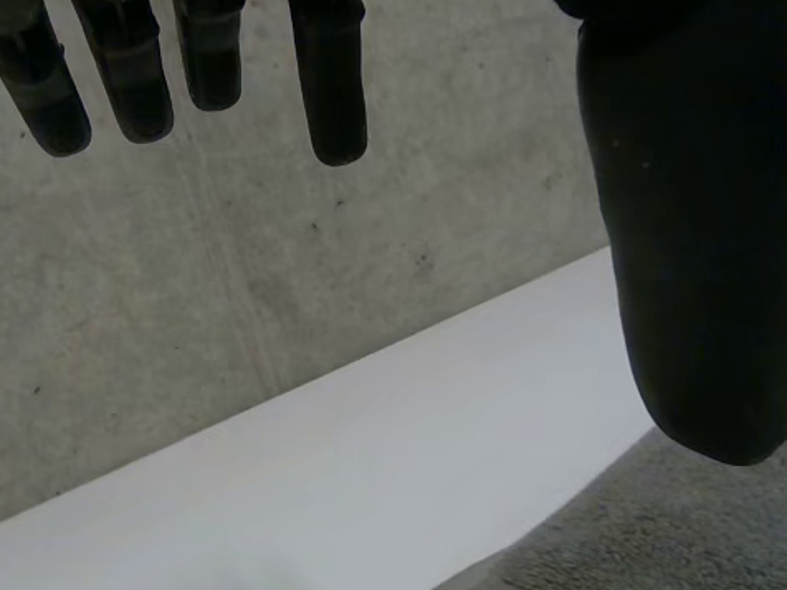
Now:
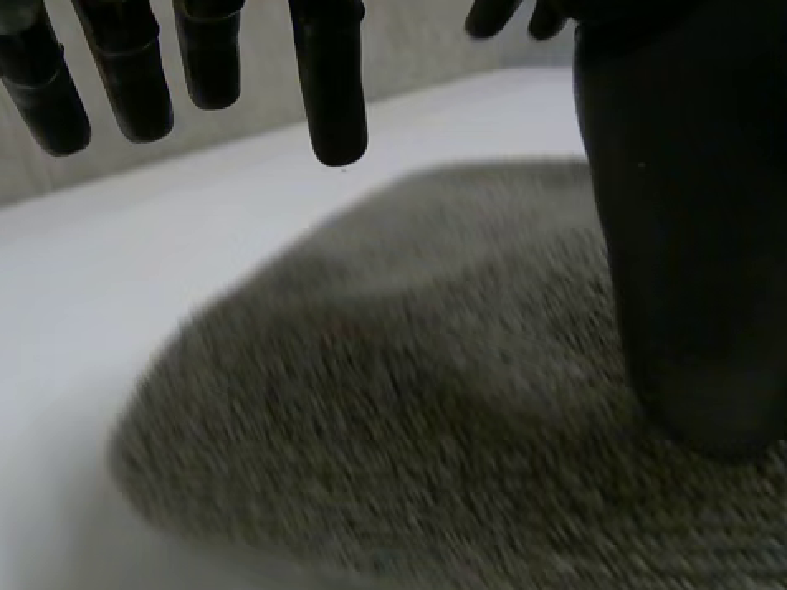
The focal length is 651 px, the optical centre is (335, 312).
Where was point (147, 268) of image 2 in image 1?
[432, 498]
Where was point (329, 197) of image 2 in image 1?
[593, 394]
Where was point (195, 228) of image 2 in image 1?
[459, 441]
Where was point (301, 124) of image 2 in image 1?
[504, 296]
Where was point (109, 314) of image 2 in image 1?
[421, 565]
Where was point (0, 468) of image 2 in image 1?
out of view
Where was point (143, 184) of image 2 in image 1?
[370, 381]
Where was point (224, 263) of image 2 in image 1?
[519, 492]
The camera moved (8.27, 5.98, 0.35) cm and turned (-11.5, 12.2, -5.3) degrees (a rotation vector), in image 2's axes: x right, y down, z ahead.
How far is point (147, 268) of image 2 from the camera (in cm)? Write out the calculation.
Match in image 1: (432, 498)
Lens distortion: small
With the camera's turn undone = (432, 498) rotated by (11.5, -12.2, 5.3) degrees = (280, 363)
Parallax in x = 280 - 147 = 133 px
Pixels from centre = 280 - 335 = -55 px
Depth = (focal length × move right - pixels from centre × move ahead) / parallax = (651 × 8.27 - (-55) × 0.35) / 133 = (5383.77 - (-19.25)) / 133 = 5403.02 / 133 = 40.6 cm
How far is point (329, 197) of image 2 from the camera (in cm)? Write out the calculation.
Match in image 1: (593, 394)
Lens distortion: small
With the camera's turn undone = (593, 394) rotated by (11.5, -12.2, 5.3) degrees = (439, 277)
Parallax in x = 439 - 329 = 110 px
Pixels from centre = 439 - 335 = 104 px
Depth = (focal length × move right - pixels from centre × move ahead) / parallax = (651 × 8.27 - 104 × 0.35) / 110 = (5383.77 - 36.4) / 110 = 5347.37 / 110 = 48.6 cm
